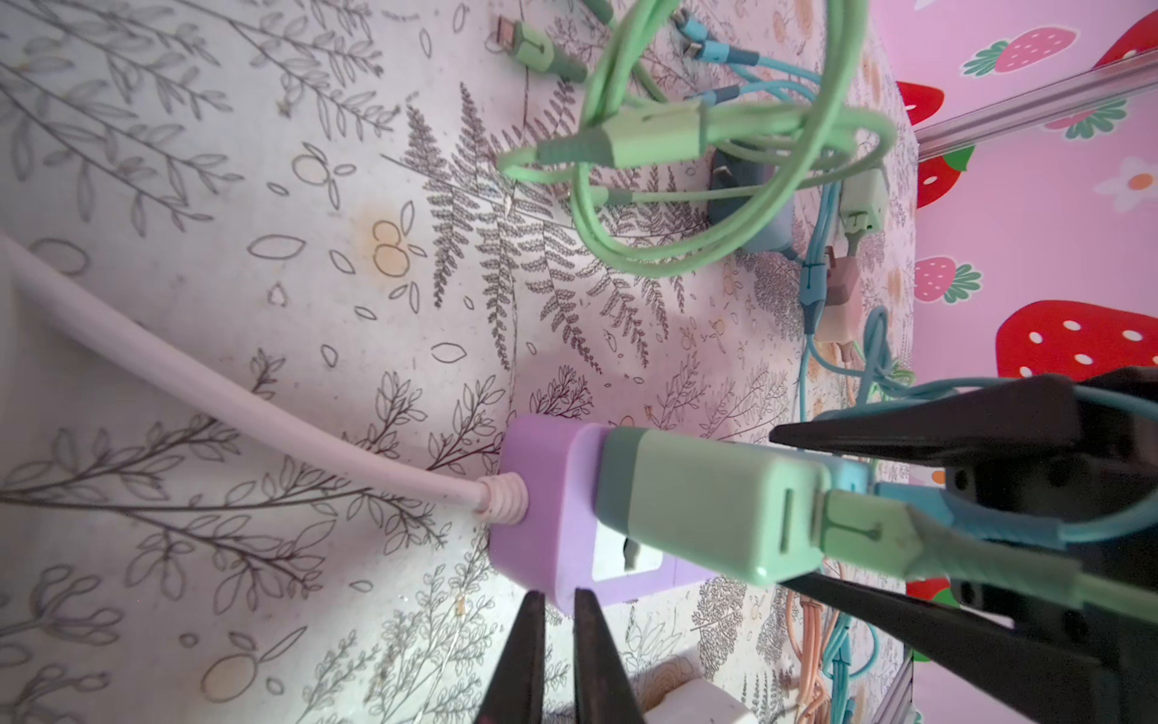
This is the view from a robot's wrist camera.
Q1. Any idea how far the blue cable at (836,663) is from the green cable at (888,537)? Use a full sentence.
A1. Taking depth into account, the blue cable at (836,663) and the green cable at (888,537) are 0.343 m apart.

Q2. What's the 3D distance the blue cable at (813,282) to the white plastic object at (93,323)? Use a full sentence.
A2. The vector from the blue cable at (813,282) to the white plastic object at (93,323) has a length of 0.317 m.

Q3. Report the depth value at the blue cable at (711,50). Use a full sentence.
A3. The z-distance from the camera to the blue cable at (711,50) is 0.194 m.

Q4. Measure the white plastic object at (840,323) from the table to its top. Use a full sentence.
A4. The white plastic object at (840,323) rises 0.028 m from the table.

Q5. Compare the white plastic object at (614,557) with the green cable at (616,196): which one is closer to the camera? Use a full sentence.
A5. Looking at the white plastic object at (614,557) and the green cable at (616,196), what sits nearer the lens is the white plastic object.

